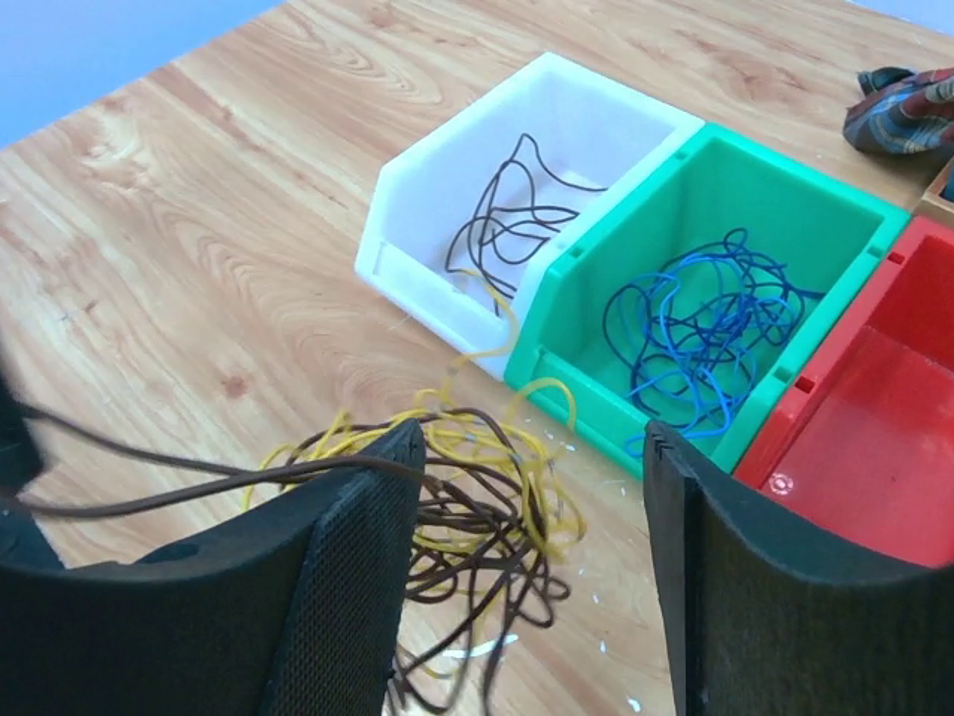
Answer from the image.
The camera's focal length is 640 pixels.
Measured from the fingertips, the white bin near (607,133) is 30.5 cm away.
